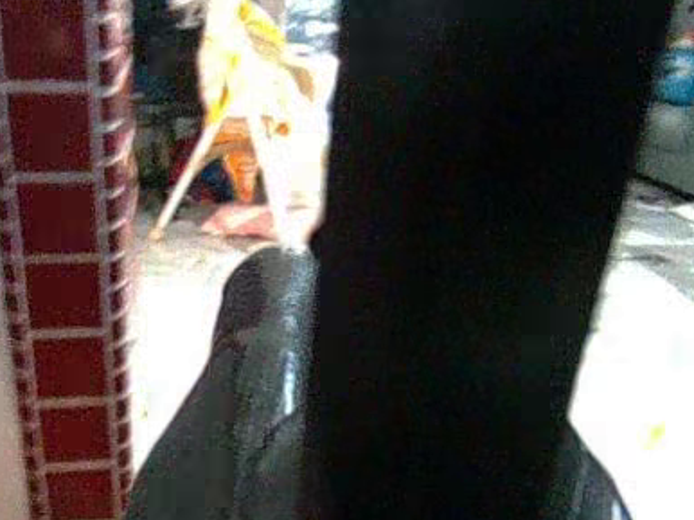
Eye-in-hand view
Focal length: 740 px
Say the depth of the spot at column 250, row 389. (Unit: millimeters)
67
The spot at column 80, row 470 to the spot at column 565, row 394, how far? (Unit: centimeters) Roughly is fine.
48
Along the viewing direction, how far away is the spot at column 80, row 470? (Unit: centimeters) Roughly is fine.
47
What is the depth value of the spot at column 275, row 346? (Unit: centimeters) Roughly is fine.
7
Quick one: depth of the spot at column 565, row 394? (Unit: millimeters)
51
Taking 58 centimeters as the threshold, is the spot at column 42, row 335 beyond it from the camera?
nope
